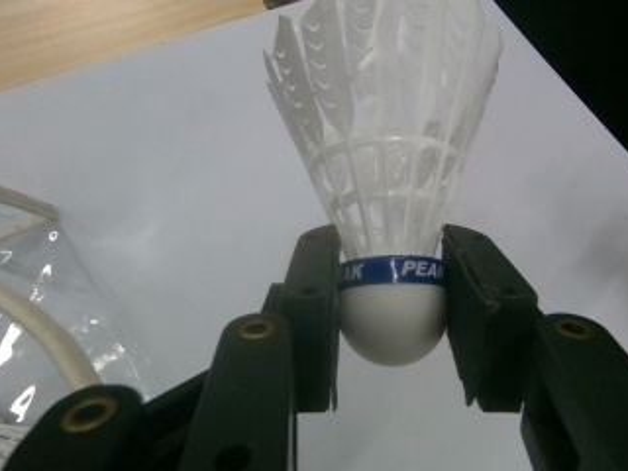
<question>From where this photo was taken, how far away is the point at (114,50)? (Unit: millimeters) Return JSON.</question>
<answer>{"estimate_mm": 386}</answer>
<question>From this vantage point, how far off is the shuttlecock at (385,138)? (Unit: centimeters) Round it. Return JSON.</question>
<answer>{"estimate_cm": 8}</answer>
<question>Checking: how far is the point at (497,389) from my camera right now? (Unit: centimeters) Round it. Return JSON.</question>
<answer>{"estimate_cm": 8}</answer>
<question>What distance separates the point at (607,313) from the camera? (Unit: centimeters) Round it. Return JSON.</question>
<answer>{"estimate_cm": 39}</answer>
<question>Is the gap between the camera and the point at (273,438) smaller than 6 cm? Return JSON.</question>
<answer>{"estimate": true}</answer>
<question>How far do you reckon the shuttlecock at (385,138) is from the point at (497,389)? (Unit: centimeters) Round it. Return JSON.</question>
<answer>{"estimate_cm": 5}</answer>
